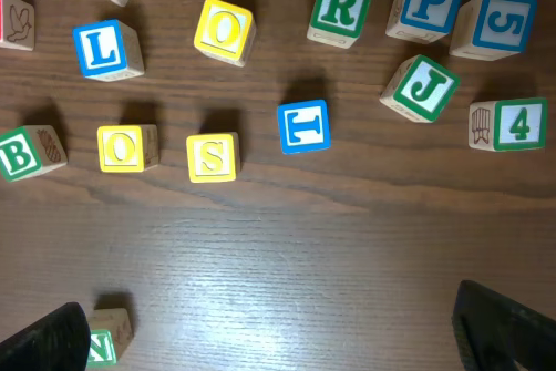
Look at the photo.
the green-faced cube at (27, 150) horizontal offset from tool tip: 15.5 cm left
fingers to the green-faced cube at (27, 150) forward along the gripper's pointing direction: 15.4 cm
